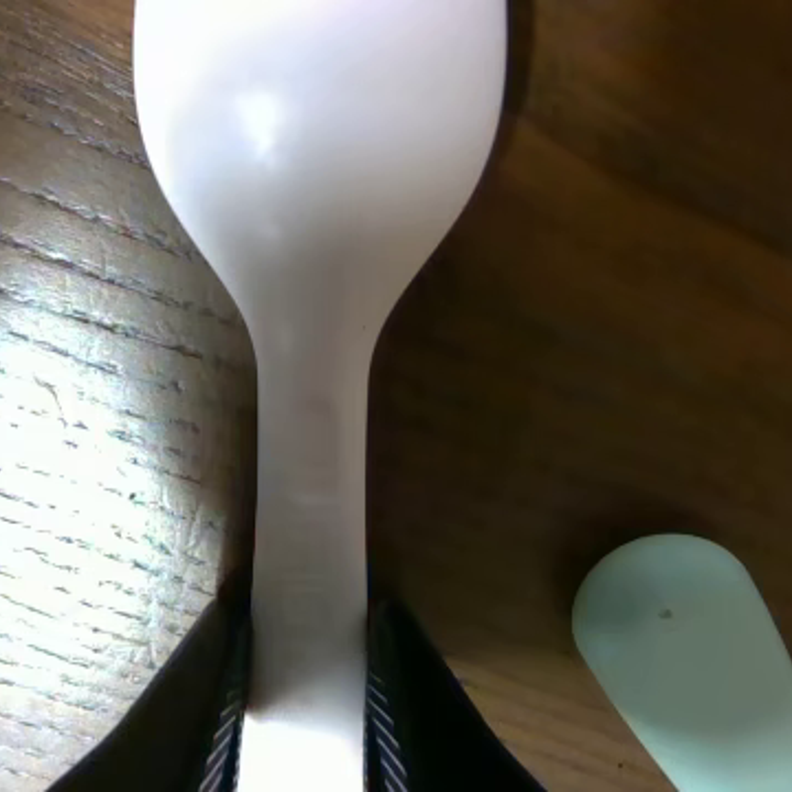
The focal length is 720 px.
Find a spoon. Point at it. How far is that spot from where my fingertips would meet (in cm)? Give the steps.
Where the fingertips would meet: at (297, 655), depth ~ 9.5 cm
Spoon: at (680, 641), depth ~ 9.0 cm
Forward = object depth - fingertip depth = 9.0 - 9.5 = -0.5 cm
Right of the fingertips ~ 4.8 cm
Down from the fingertips ~ -0.3 cm
Total distance = sqrt(forward**2 + right**2 + down**2) = sqrt((-0.5)**2 + 4.8**2 + (-0.3)**2) = 4.8 cm
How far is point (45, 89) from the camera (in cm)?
7.3
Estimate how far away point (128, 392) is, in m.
0.085
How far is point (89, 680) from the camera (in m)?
0.102
